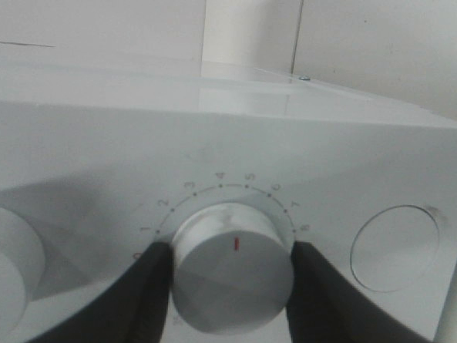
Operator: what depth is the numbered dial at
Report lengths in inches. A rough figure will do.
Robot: 4
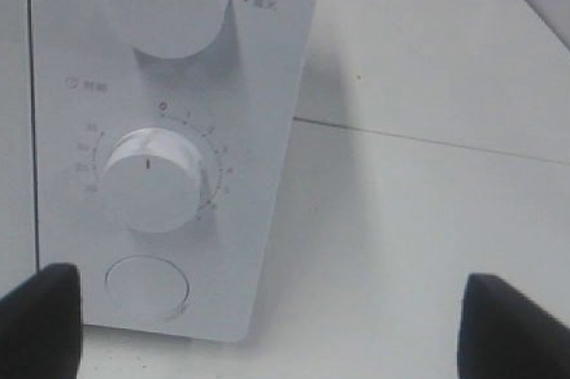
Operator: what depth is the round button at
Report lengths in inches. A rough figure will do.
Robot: 11
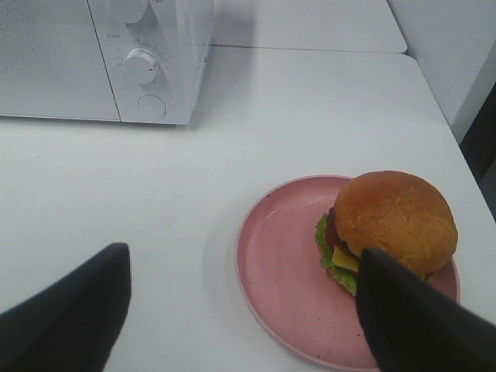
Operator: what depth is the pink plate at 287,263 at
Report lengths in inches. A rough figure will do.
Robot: 15
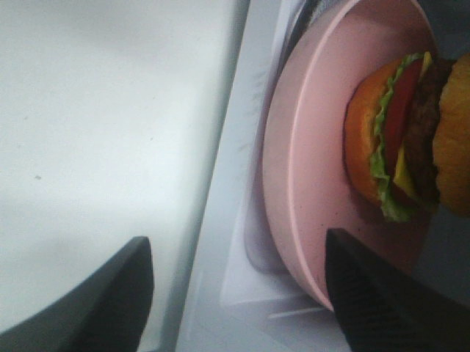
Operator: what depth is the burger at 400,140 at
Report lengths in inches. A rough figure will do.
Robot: 9
